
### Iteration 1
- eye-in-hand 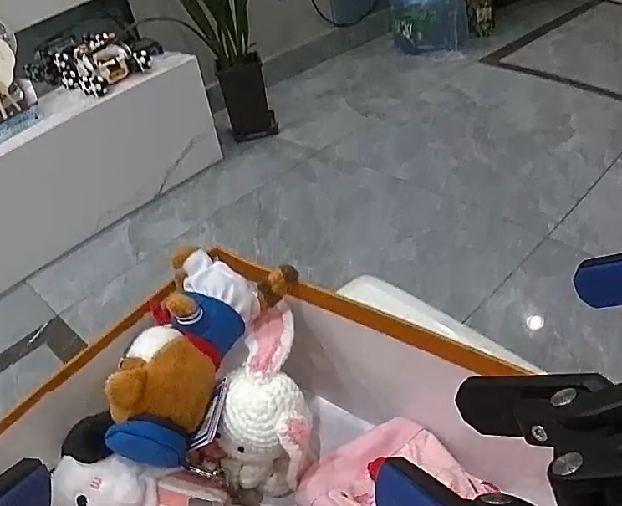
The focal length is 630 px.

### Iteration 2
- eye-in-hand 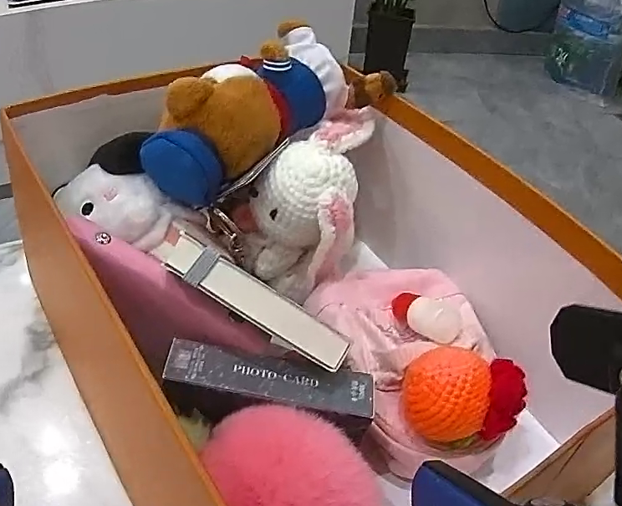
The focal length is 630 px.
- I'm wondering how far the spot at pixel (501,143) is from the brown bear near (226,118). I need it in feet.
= 4.5
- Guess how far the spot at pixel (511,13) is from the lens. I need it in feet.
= 6.8
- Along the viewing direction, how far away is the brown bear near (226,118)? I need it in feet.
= 1.0
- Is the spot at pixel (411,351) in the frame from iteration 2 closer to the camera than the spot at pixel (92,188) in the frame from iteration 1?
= yes
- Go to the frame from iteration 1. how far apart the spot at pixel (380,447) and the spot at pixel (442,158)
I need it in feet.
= 4.1
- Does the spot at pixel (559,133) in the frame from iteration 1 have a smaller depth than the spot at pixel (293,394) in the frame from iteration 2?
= no
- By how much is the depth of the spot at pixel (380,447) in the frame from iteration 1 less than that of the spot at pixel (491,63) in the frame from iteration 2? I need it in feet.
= 5.5
